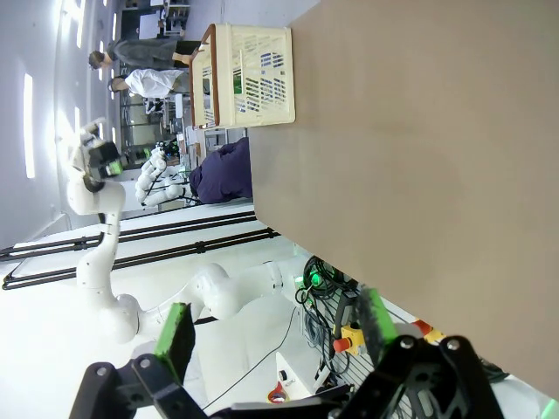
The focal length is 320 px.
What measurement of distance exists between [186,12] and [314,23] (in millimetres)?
7529

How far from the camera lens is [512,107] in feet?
0.91

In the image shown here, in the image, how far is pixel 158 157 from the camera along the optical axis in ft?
9.91

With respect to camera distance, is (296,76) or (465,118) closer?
(465,118)

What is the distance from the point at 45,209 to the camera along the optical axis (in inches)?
117.17

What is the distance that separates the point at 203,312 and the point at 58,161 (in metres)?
3.69

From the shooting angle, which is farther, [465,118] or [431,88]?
[431,88]

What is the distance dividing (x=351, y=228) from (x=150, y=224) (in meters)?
1.26

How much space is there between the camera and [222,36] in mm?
644

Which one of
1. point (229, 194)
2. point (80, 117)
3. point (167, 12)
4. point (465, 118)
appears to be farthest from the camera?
point (167, 12)

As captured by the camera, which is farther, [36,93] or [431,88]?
[36,93]

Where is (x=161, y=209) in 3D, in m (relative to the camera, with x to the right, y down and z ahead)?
(-1.140, -0.058, 2.922)

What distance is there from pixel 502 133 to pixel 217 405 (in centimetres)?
180.2

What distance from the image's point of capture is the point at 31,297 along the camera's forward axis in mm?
1316

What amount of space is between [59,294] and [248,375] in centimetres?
115.0

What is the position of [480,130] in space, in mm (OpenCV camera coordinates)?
(252, -106, 326)

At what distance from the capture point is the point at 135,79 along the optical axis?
9.844 feet

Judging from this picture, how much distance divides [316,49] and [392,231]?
42.9cm

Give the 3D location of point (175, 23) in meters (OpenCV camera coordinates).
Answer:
(-2.502, -4.675, 6.367)

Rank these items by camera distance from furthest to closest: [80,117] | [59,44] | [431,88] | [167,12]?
[167,12] → [80,117] → [59,44] → [431,88]

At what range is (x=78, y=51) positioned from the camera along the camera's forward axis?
387.1 cm

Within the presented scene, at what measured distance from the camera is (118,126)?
19.496ft

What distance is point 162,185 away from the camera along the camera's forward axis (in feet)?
9.94
